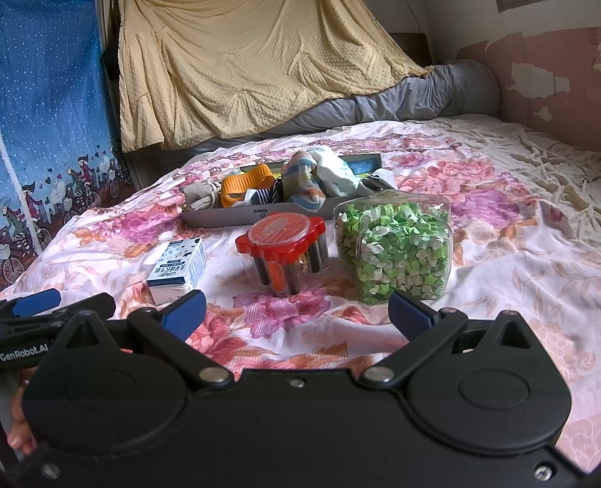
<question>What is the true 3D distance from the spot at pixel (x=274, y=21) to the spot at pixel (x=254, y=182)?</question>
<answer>~141 cm</answer>
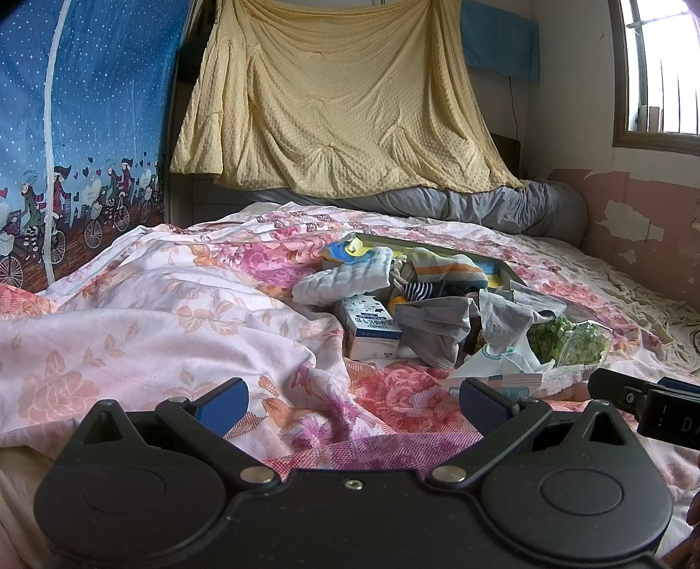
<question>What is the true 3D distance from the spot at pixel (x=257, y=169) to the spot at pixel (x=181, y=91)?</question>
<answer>~60 cm</answer>
